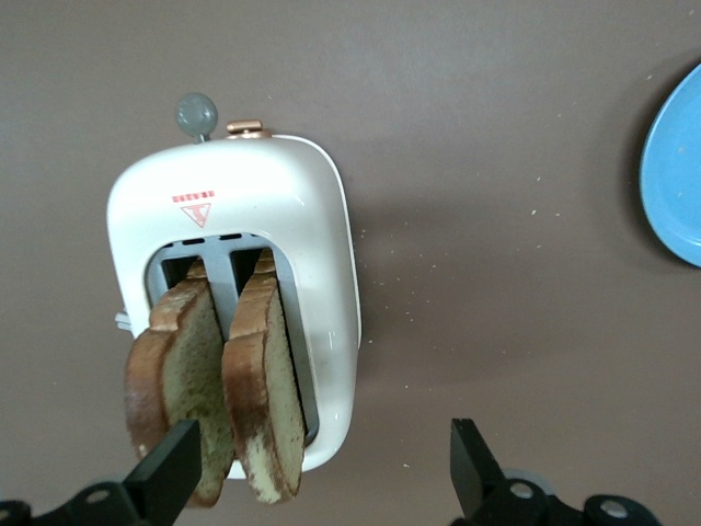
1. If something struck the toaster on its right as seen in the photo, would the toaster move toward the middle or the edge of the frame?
the edge
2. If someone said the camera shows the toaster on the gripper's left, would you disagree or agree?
agree
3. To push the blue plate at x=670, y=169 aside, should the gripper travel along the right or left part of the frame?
right
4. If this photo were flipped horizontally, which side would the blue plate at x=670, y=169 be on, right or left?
left
